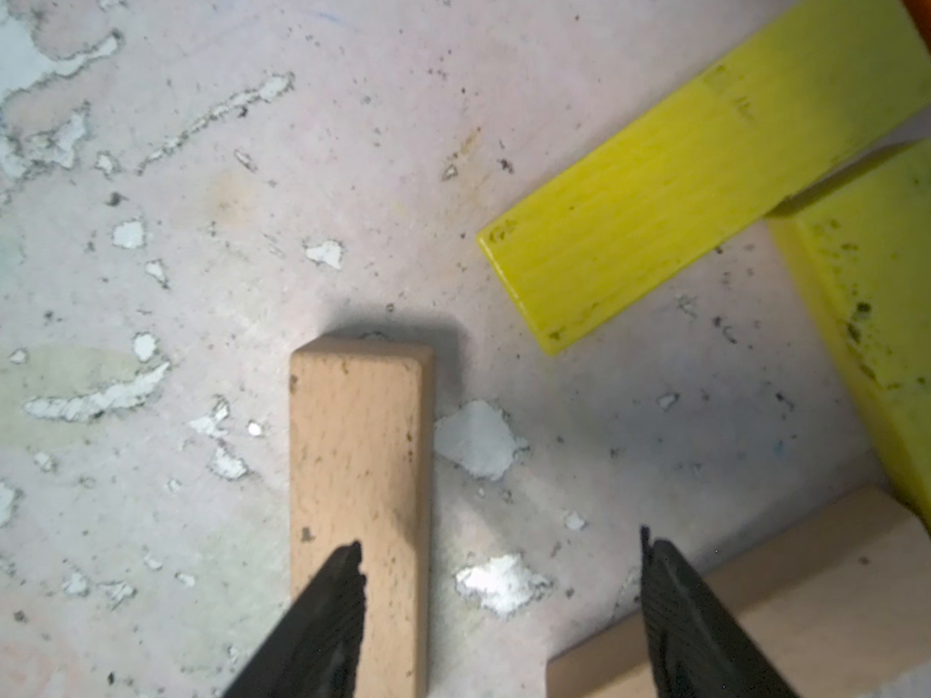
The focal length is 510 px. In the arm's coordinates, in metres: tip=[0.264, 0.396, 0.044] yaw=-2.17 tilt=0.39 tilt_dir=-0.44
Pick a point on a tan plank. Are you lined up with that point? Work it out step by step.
Tan plank: at (360, 386)
Going straight down, the gripper lands at: (498, 490)
Gap right in the picture ≈ -0.029 m
Gap up in the picture ≈ 0.027 m
Picture right, in the arm's axes = (cos(yaw), sin(yaw)) = (cos(-2.17), sin(-2.17)) = (-0.564, -0.826)
Picture up, in the arm's axes = (-sin(yaw), cos(yaw)) = (0.826, -0.564)
Move = gap right · picture right + gap up · picture up = -0.029 · (-0.564, -0.826) + 0.027 · (0.826, -0.564) = (0.039, 0.009) m
Target = tip + move = (0.264, 0.396) + (0.039, 0.009) = (0.303, 0.405) m
Length of the move = √(0.039² + 0.009²) = 0.040 m
Lined up (within 0.02 m)? 0.040 ≥ 0.02, so no
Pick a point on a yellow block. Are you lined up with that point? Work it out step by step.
Yellow block: at (881, 243)
Going straight down, the gripper lands at: (498, 490)
Gap right in the picture ≈ 0.074 m
Gap up in the picture ≈ 0.057 m
Picture right, in the arm's axes = (cos(yaw), sin(yaw)) = (cos(-2.17), sin(-2.17)) = (-0.564, -0.826)
Picture up, in the arm's axes = (-sin(yaw), cos(yaw)) = (0.826, -0.564)
Move = gap right · picture right + gap up · picture up = 0.074 · (-0.564, -0.826) + 0.057 · (0.826, -0.564) = (0.005, -0.093) m
Target = tip + move = (0.264, 0.396) + (0.005, -0.093) = (0.269, 0.303) m
Length of the move = √(0.005² + (-0.093)²) = 0.093 m
Lined up (within 0.02 m)? 0.093 ≥ 0.02, so no
